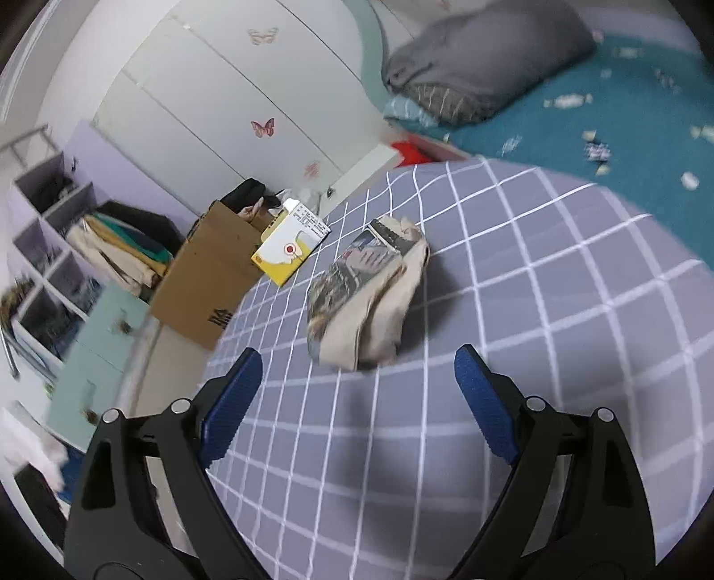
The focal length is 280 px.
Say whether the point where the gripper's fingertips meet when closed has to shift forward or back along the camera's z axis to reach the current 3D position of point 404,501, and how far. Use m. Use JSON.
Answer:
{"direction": "back", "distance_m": 0.029}

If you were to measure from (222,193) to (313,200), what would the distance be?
1.714ft

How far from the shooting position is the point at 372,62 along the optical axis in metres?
1.06

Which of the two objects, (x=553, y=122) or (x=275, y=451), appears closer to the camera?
(x=275, y=451)

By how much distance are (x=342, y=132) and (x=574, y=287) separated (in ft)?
4.63

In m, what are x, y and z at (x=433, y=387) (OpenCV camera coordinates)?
(0.040, 0.059, 0.132)

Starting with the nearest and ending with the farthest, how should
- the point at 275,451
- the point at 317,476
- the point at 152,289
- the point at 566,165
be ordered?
the point at 317,476 < the point at 275,451 < the point at 566,165 < the point at 152,289

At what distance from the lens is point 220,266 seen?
0.82m

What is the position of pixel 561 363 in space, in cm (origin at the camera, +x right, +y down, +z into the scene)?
(9.0, 3.9, 9.2)

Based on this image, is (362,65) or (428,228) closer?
(428,228)

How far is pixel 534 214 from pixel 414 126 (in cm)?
113.4

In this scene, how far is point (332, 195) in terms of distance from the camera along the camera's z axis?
1333 mm

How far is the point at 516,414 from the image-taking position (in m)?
0.07

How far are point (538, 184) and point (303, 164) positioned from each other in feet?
4.51

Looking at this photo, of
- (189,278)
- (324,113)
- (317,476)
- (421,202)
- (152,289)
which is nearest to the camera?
(317,476)

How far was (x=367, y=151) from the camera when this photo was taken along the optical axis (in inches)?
54.15

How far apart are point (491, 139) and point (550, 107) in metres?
0.24

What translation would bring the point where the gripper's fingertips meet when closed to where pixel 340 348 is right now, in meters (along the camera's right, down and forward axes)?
(-0.010, 0.004, 0.020)

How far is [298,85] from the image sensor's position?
1098mm

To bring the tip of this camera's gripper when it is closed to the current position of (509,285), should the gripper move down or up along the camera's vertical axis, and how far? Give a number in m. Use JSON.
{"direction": "up", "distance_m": 0.031}

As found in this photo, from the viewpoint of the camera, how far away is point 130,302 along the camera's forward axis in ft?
2.93

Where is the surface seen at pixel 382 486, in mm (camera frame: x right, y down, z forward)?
(13, 112, 113)

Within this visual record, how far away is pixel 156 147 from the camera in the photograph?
1.08 m

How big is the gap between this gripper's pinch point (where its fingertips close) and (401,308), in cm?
2.9

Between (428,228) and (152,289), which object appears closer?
(428,228)

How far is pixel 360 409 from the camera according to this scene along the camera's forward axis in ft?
0.51

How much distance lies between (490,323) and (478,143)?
76.0cm
